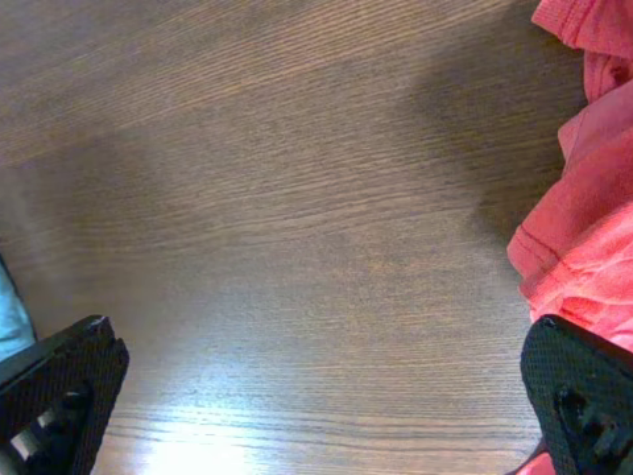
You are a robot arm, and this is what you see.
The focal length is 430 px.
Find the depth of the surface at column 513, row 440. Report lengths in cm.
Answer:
The depth is 28.2 cm.
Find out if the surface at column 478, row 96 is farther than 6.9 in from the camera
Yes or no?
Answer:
yes
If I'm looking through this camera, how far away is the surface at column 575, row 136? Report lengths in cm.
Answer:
Its depth is about 21.0 cm.
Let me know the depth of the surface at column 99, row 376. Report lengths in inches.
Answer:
The camera is 3.5 in from the surface at column 99, row 376.
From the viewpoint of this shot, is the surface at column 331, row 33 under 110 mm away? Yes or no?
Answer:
no
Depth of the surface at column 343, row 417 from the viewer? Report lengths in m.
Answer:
It's 0.320 m away.
